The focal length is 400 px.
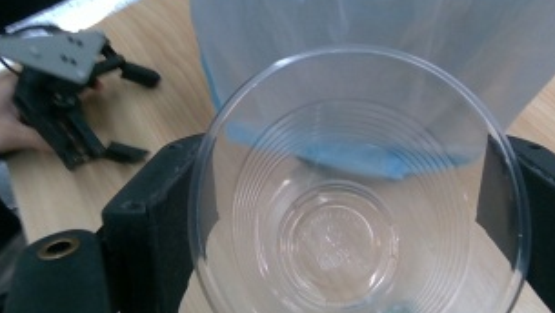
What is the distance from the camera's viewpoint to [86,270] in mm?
62

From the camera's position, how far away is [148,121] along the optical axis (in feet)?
1.488

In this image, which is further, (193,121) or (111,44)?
(111,44)

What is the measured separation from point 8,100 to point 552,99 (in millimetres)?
535

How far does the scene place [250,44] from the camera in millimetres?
181

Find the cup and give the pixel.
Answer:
(319, 246)

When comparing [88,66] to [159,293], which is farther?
[88,66]

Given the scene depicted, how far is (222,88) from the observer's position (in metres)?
0.230

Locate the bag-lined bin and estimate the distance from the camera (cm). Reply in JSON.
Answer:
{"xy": [399, 0], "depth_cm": 12.9}

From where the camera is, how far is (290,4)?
14.4cm

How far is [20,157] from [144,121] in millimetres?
138

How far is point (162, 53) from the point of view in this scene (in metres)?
0.494

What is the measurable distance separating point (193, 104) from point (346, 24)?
13.04 inches

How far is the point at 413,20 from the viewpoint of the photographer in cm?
13.6

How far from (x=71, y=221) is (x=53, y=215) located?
0.85 inches

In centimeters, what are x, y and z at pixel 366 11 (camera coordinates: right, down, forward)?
(3.2, -5.1, 13.5)

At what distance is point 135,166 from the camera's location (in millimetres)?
427

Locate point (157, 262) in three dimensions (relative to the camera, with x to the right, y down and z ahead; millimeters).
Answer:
(-21, 18, 72)
